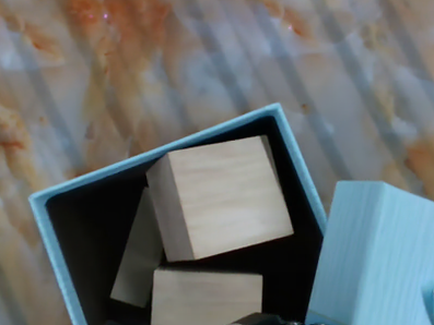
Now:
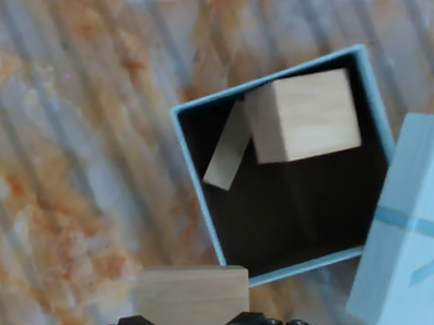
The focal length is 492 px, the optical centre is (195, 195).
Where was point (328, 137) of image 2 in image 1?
[247, 225]
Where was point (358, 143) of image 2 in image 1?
[288, 231]
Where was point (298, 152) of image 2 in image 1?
[210, 246]
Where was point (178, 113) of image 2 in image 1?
[46, 201]
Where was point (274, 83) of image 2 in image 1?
[170, 155]
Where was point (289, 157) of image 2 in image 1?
[197, 254]
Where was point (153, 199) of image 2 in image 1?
[37, 315]
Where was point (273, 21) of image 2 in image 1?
[182, 85]
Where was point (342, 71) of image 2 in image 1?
[260, 138]
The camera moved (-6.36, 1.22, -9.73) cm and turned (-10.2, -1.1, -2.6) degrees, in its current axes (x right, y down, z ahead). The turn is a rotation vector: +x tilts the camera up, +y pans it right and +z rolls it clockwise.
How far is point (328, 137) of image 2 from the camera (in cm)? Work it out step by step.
In image 1: (247, 225)
Lens distortion: small
With the camera's turn undone = (247, 225) rotated by (10.2, 1.1, 2.6) degrees = (257, 140)
Parallax in x = 257 - 328 = -71 px
Pixels from centre = 257 - 195 = 62 px
Depth = (focal length × move right - pixels from centre × move ahead) / parallax = (492 × (-6.36) - 62 × (-9.73)) / (-71) = (-3129.12 - (-603.26)) / (-71) = -2525.86 / (-71) = 35.6 cm
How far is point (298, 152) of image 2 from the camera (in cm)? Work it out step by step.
In image 1: (210, 246)
Lens distortion: small
With the camera's turn undone = (210, 246) rotated by (10.2, 1.1, 2.6) degrees = (219, 159)
Parallax in x = 219 - 298 = -79 px
Pixels from centre = 219 - 195 = 24 px
Depth = (focal length × move right - pixels from centre × move ahead) / parallax = (492 × (-6.36) - 24 × (-9.73)) / (-79) = (-3129.12 - (-233.52)) / (-79) = -2895.6 / (-79) = 36.7 cm
